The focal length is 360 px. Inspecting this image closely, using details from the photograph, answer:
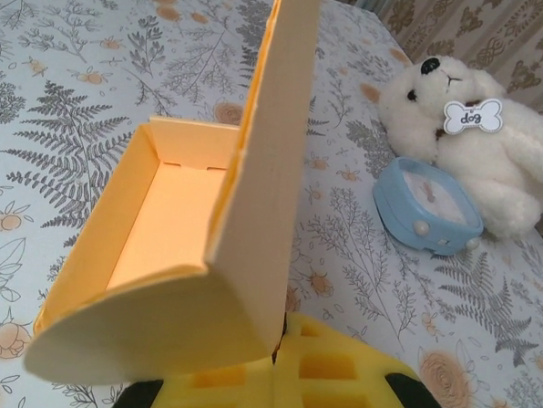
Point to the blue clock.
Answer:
(430, 204)

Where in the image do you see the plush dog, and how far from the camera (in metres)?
[466, 144], 0.368 metres

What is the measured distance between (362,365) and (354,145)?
1.187ft

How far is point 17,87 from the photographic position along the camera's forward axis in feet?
0.907

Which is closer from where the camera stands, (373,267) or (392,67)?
(373,267)

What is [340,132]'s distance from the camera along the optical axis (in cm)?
41.1

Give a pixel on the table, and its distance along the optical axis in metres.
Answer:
(57, 117), 0.274 metres

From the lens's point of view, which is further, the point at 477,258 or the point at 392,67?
the point at 392,67

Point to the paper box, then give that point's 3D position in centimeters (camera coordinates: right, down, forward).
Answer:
[167,227], at (-6.5, 1.5, 22.1)

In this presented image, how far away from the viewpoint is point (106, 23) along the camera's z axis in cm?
36.4

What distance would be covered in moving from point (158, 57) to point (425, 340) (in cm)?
36.5

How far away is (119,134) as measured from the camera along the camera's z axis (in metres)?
0.288

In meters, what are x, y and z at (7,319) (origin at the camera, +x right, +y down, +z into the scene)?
(-0.141, 0.062, 0.188)

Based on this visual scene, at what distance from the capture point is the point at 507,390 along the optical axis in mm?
290

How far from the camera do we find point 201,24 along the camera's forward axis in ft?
1.418

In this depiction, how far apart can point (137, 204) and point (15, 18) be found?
24.2cm

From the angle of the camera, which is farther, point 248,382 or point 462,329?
point 462,329

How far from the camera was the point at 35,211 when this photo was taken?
0.743 feet

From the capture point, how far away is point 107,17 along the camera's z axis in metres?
0.369

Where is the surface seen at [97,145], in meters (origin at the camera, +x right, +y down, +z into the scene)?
(-0.136, -0.045, 0.274)

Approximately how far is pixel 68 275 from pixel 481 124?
1.242ft
